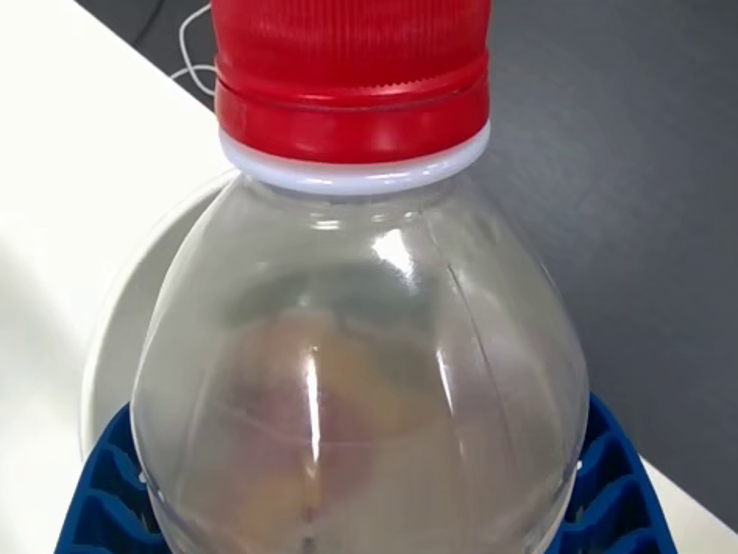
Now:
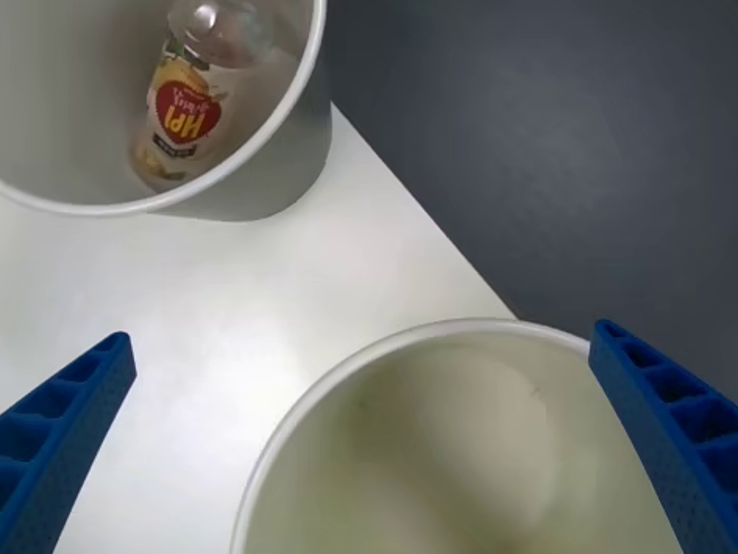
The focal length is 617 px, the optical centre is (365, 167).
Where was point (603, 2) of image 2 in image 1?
[601, 60]
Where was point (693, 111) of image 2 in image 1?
[714, 153]
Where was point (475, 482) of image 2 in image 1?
out of view
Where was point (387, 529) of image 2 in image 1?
out of view
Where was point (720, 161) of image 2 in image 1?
out of view
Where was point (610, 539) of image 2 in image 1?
out of view
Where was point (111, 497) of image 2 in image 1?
out of view
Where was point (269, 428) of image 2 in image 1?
out of view
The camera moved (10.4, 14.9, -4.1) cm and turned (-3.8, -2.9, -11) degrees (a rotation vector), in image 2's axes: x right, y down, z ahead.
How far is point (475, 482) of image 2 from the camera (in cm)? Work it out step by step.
Match in image 1: out of view, so can't triangulate
Estimated depth ≈ 45.0 cm
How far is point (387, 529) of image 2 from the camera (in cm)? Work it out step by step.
Match in image 1: out of view, so can't triangulate
Estimated depth ≈ 42.9 cm
